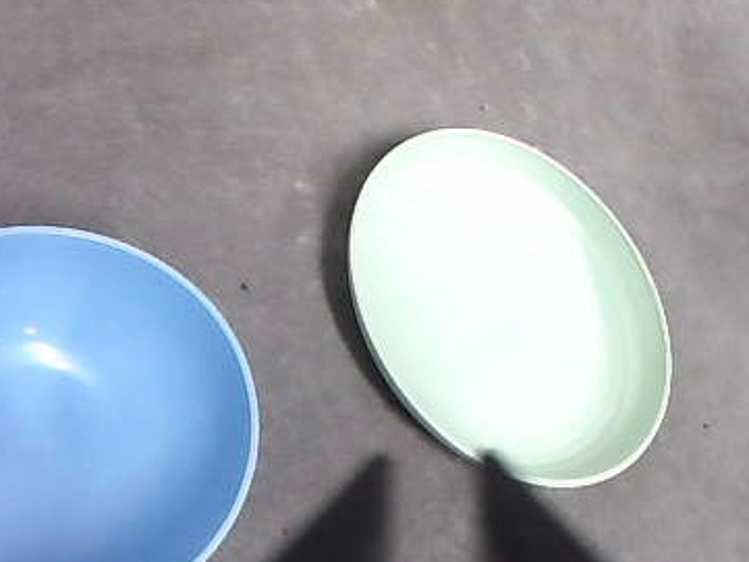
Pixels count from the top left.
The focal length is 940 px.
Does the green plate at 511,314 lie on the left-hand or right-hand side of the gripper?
right
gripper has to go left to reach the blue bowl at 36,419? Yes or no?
yes
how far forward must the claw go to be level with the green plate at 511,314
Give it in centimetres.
35.1 cm
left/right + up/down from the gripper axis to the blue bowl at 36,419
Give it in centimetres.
left by 14.8 cm / down by 10.7 cm
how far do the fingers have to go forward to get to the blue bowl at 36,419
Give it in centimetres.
19.8 cm
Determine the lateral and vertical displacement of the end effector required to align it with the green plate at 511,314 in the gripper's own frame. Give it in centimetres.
right by 3.8 cm / down by 13.3 cm
